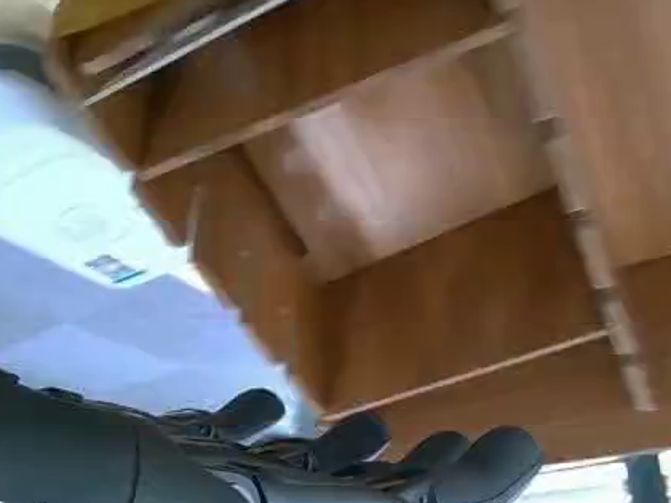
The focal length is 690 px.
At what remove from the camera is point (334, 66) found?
158mm

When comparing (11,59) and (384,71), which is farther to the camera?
(11,59)

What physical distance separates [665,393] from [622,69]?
0.097 metres

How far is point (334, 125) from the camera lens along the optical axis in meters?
0.214

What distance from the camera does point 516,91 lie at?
0.648 feet

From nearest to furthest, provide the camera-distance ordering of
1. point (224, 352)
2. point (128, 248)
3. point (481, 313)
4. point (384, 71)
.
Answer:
1. point (384, 71)
2. point (481, 313)
3. point (128, 248)
4. point (224, 352)

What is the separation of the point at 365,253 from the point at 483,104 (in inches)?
2.68

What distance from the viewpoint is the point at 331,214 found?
23.5 centimetres

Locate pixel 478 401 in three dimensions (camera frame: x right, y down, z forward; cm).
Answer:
(4.9, 5.2, 23.5)

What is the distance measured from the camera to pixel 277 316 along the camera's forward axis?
0.732 ft

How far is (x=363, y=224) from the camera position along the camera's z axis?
23.5cm

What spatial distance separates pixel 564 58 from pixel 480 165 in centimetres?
4.1

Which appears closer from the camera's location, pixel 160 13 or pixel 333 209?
pixel 160 13

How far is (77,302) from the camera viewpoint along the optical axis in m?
2.006

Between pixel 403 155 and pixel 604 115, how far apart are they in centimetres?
6.0

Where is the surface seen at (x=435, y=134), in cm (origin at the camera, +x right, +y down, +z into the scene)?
(3.0, -3.5, 21.0)

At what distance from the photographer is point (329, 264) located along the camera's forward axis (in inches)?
9.76

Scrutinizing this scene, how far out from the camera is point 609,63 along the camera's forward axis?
0.617ft

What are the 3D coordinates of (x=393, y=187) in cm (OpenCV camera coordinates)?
(1.9, -2.0, 22.4)

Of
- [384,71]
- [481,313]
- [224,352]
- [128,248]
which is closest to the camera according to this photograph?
[384,71]

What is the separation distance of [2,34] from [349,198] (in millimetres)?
129

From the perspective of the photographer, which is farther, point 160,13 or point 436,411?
point 436,411

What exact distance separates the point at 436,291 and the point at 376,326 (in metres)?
0.024
